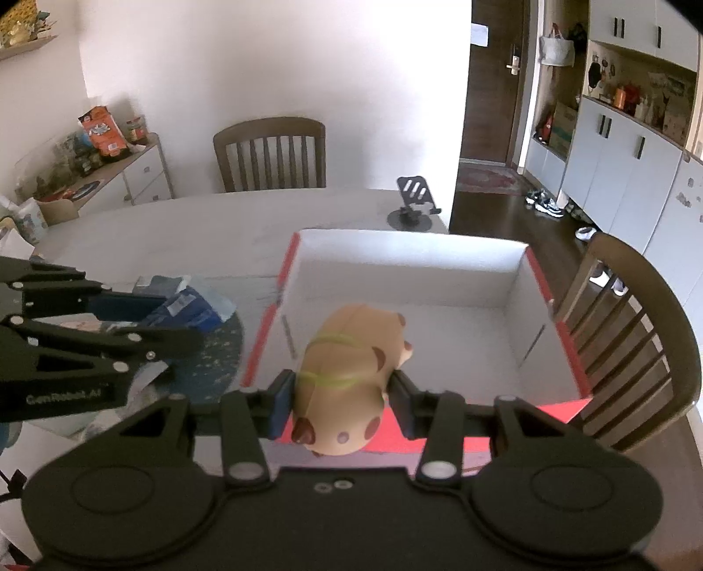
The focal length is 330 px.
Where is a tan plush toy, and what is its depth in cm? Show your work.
Pixel: (352, 365)
Edges: (302, 358), (386, 396)
Apparent span = sqrt((386 - 302)**2 + (396 - 358)**2) = 92 px
True span ~ 3.5 cm
Distance = focal length * true span / apparent span = 330 * 3.5 / 92 = 12.6 cm
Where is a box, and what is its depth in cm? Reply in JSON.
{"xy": [413, 255], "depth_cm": 35.6}
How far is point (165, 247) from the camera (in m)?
0.51
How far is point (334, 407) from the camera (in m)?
0.11
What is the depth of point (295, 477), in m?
0.06
